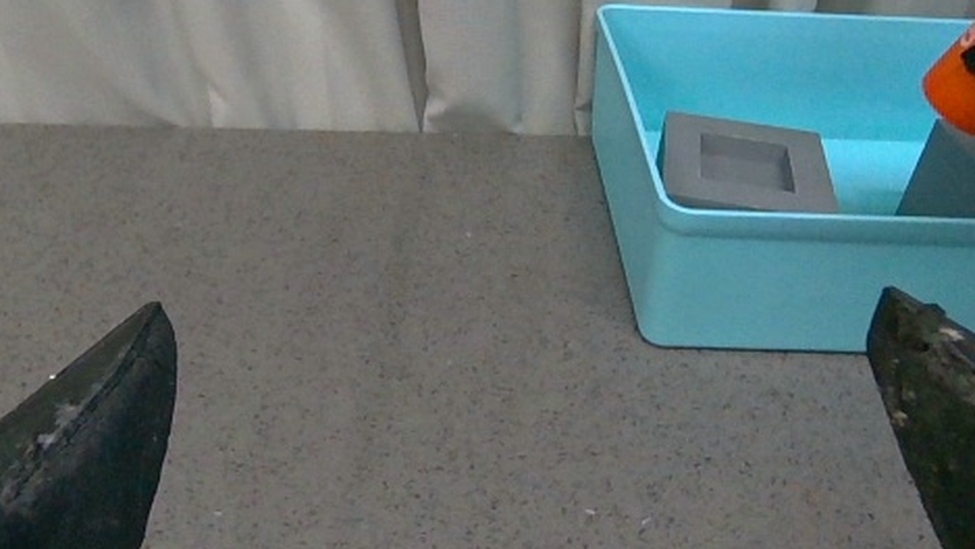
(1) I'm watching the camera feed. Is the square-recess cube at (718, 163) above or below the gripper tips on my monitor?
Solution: above
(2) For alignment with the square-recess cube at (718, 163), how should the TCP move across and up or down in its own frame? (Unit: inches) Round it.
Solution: right by 6 inches, down by 7 inches
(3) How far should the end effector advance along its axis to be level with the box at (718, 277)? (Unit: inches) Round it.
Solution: roughly 10 inches
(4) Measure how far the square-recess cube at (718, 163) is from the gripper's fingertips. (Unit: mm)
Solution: roughly 416 millimeters
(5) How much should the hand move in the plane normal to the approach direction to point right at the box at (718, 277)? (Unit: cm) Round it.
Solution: right by 14 centimeters, down by 19 centimeters
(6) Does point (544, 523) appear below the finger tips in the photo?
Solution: yes
